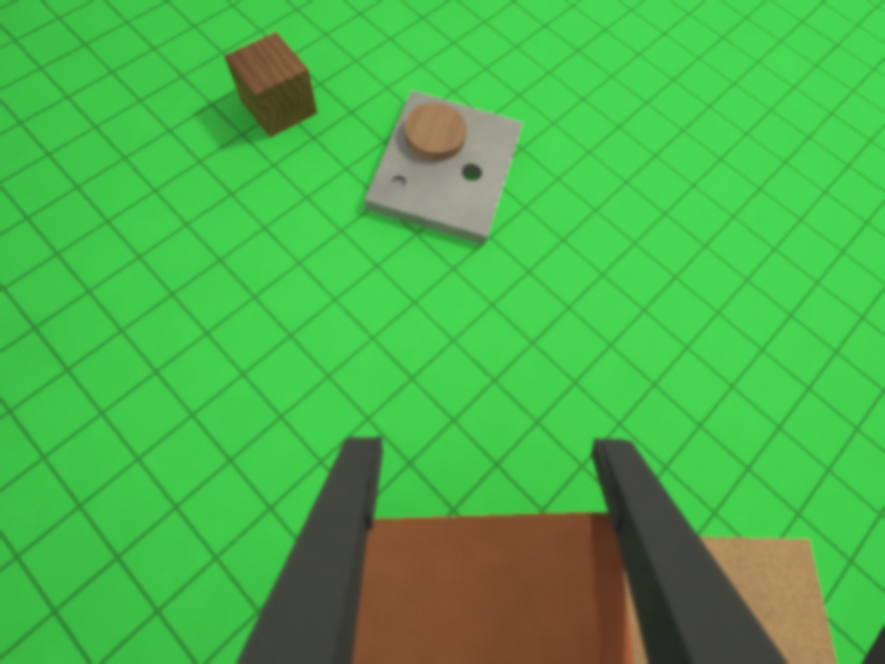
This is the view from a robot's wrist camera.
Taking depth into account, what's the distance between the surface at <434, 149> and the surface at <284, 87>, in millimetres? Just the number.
91

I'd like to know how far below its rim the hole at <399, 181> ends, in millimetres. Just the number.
3

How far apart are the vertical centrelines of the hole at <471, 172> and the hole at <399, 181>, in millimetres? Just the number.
43

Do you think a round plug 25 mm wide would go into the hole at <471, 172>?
No

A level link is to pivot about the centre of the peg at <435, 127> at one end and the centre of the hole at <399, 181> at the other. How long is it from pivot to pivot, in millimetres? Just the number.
40

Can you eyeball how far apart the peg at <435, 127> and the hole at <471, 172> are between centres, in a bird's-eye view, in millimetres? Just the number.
33

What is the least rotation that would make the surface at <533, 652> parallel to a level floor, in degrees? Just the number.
64

